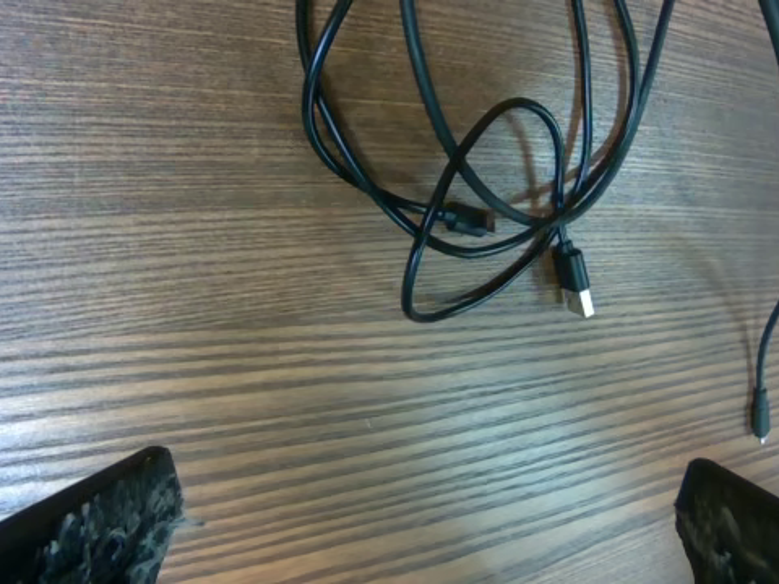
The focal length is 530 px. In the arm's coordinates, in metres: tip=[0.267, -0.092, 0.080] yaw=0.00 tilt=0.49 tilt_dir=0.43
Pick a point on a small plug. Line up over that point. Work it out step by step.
Small plug: at (570, 266)
Spot straight below the gripper: (310, 324)
Error right in the picture: about 0.106 m
Error up in the picture: about 0.013 m
Picture right, in the arm's axes = (cos(yaw), sin(yaw)) = (cos(0.00), sin(0.00)) = (1.000, 0.000)
Picture up, in the arm's axes = (-sin(yaw), cos(yaw)) = (0.000, 1.000)
Move = error right * picture right + error up * picture up = 0.106 * (1.000, 0.000) + 0.013 * (0.000, 1.000) = (0.106, 0.013) m
Goal = tip + move = (0.267, -0.092) + (0.106, 0.013) = (0.373, -0.079) m
Length of the move = sqrt(0.106^2 + 0.013^2) = 0.107 m
Lined up before the move (within 0.02 m)? 0.107 >= 0.02, so no
